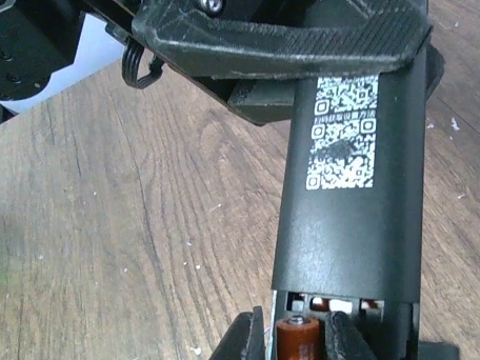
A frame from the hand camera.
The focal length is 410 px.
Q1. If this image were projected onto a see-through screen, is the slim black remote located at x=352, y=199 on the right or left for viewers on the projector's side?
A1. right

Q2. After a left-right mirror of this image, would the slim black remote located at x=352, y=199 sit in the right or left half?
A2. left

